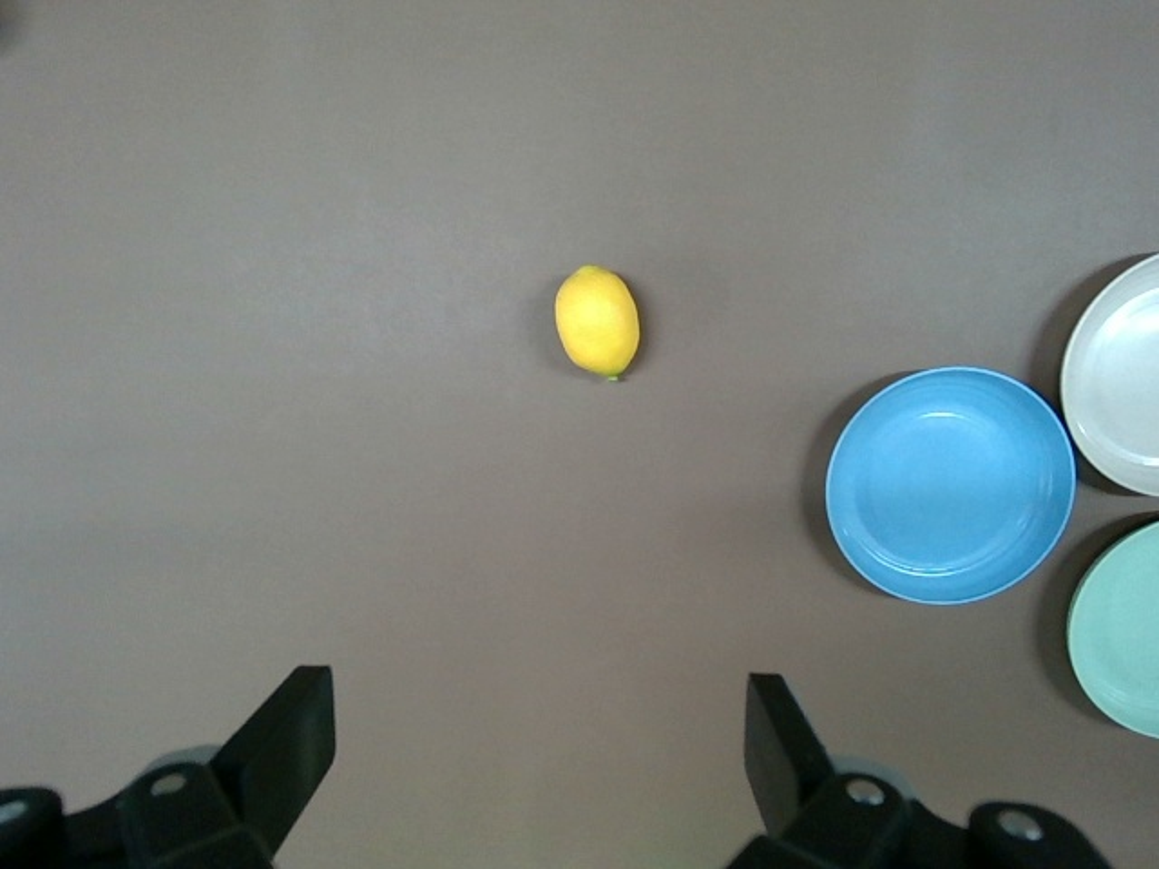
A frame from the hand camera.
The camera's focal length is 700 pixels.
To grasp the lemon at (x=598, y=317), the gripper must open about 6.2 centimetres.
